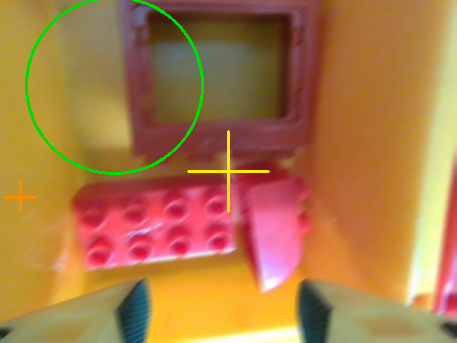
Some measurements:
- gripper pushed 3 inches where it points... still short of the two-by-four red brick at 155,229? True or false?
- false
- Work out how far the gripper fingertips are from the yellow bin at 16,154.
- ~3.0 inches
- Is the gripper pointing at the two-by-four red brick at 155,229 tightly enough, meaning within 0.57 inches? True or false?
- false
